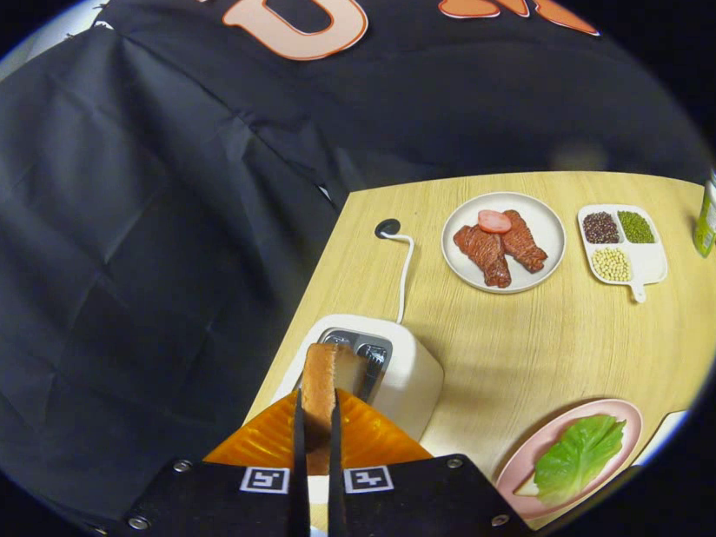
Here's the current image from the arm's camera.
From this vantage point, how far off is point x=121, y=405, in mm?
Roughly 468 millimetres from the viewpoint.

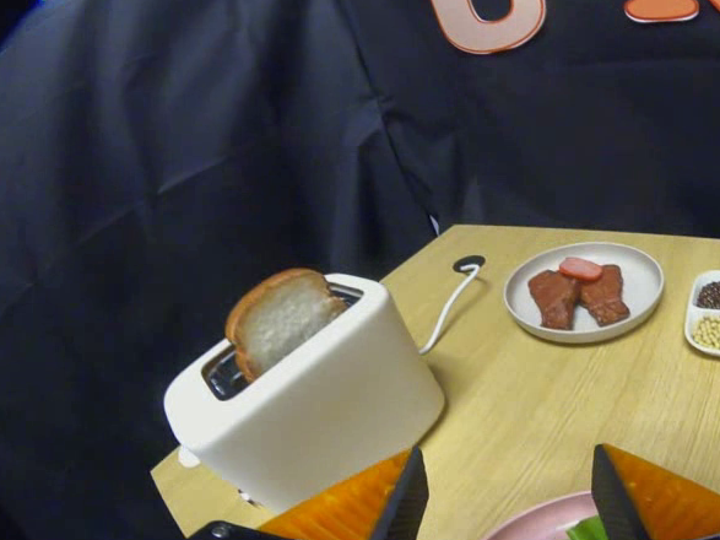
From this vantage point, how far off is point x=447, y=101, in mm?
Roughly 909 millimetres from the viewpoint.

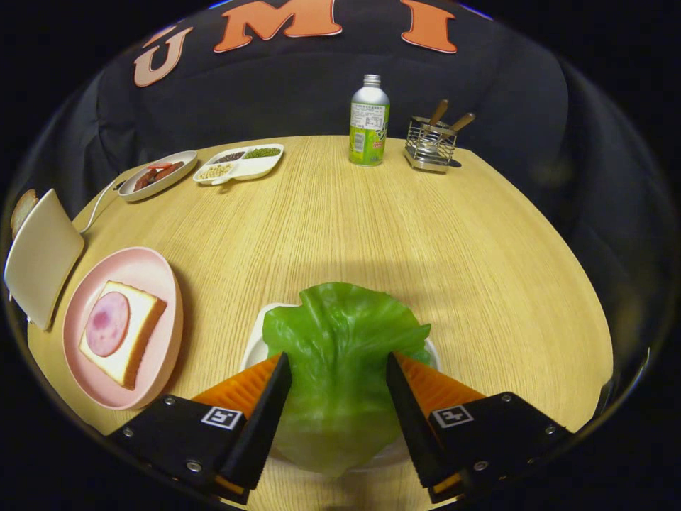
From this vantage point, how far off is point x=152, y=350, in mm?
Roughly 148 millimetres from the viewpoint.

